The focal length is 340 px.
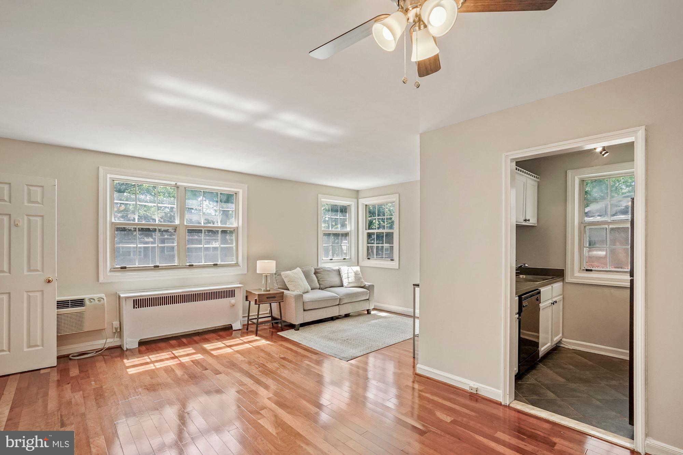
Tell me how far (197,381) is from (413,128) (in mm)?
3275

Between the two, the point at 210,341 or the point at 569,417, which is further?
the point at 210,341

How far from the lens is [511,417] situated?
2584 mm

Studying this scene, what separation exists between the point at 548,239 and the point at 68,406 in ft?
17.6

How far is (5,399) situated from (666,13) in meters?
5.23

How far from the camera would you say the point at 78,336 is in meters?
4.04

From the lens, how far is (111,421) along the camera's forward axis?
8.32 ft

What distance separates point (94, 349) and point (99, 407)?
1.77 meters

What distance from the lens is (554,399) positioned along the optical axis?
9.37 feet

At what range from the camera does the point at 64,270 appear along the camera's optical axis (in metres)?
4.00

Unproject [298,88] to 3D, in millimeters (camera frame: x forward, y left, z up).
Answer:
(2492, 314, 1030)

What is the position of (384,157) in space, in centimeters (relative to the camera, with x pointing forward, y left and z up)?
(454, -58, 95)

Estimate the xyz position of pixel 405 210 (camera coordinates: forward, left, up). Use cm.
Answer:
(648, -124, 32)

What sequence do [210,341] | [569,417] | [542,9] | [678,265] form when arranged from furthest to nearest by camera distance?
[210,341] > [569,417] > [678,265] > [542,9]

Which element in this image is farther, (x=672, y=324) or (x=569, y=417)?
(x=569, y=417)

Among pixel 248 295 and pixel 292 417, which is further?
pixel 248 295

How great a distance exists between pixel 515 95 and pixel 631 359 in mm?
2088

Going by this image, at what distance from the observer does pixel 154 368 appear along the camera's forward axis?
362 cm

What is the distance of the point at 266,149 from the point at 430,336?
2.81 m

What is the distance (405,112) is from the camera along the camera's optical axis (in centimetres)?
297

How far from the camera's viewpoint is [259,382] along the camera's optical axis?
128 inches

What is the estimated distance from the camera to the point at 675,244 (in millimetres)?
2090

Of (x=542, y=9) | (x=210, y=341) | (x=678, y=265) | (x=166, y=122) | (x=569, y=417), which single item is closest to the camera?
(x=542, y=9)
